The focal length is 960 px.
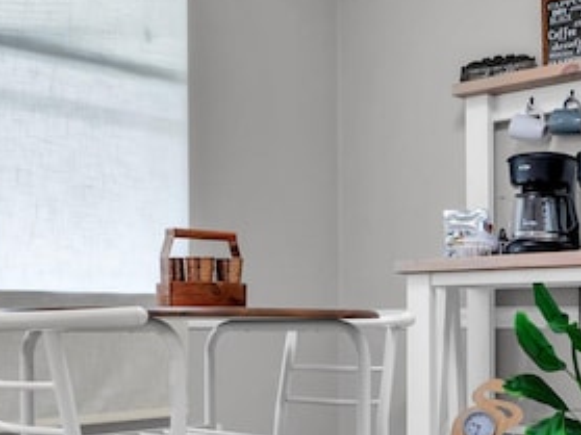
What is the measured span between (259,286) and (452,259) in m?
0.90

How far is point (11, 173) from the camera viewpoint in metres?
2.84

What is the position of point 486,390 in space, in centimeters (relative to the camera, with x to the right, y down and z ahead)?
(59, 52, 287)

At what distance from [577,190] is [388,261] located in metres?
0.88

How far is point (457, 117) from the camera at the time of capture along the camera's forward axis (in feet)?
11.7

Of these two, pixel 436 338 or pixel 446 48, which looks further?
pixel 446 48

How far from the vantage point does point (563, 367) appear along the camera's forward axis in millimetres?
2740

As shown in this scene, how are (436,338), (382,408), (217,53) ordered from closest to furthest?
1. (382,408)
2. (436,338)
3. (217,53)

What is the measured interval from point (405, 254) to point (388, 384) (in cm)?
179

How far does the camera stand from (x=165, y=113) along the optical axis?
130 inches

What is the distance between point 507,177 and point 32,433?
2.21m

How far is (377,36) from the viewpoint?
3890 mm

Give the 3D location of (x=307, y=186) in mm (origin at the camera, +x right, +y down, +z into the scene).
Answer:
(65, -119, 3825)

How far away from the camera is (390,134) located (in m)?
3.80

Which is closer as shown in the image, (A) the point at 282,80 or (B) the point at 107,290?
(B) the point at 107,290

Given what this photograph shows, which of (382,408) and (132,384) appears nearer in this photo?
(382,408)

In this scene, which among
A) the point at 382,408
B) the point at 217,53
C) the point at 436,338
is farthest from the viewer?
the point at 217,53

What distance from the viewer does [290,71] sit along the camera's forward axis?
3815 millimetres

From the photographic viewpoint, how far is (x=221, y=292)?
1718 millimetres

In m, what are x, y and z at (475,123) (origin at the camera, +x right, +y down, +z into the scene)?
(0.65, -0.32, 3.43)

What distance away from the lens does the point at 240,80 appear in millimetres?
3616

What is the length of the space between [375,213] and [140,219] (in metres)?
1.05

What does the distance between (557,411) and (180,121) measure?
1.56m
